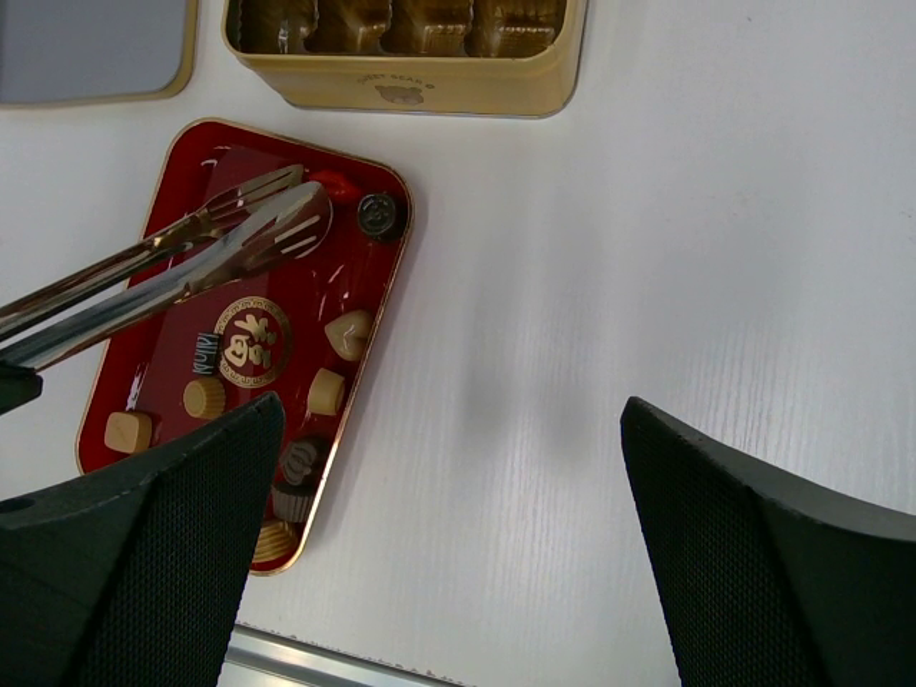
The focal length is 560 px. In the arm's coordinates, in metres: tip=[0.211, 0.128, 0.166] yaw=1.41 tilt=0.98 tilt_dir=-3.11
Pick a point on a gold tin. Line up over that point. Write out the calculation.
Gold tin: pixel (504, 86)
Going straight down, the gripper lands at: (534, 399)
Offset right in the picture ≈ -0.009 m
Offset up in the picture ≈ 0.154 m
Picture right, in the arm's axes = (cos(yaw), sin(yaw)) = (cos(1.41), sin(1.41)) = (0.160, 0.987)
Picture up, in the arm's axes = (-sin(yaw), cos(yaw)) = (-0.987, 0.160)
Move = offset right × picture right + offset up × picture up = -0.009 × (0.160, 0.987) + 0.154 × (-0.987, 0.160) = (-0.153, 0.016) m
Goal = tip + move = (0.211, 0.128) + (-0.153, 0.016) = (0.058, 0.144) m
Distance to move = √((-0.153)² + 0.016²) = 0.154 m
Lined up already (within 0.02 m)? 0.154 ≥ 0.02, so no
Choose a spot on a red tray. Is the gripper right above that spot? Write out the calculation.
Red tray: pixel (348, 275)
Going straight down, the gripper lands at: (534, 399)
Offset right in the picture ≈ -0.109 m
Offset up in the picture ≈ 0.071 m
Picture right, in the arm's axes = (cos(yaw), sin(yaw)) = (cos(1.41), sin(1.41)) = (0.160, 0.987)
Picture up, in the arm's axes = (-sin(yaw), cos(yaw)) = (-0.987, 0.160)
Move = offset right × picture right + offset up × picture up = -0.109 × (0.160, 0.987) + 0.071 × (-0.987, 0.160) = (-0.088, -0.096) m
Goal = tip + move = (0.211, 0.128) + (-0.088, -0.096) = (0.123, 0.032) m
Distance to move = √((-0.088)² + (-0.096)²) = 0.130 m
Lined up (within 0.02 m)? 0.130 ≥ 0.02, so no
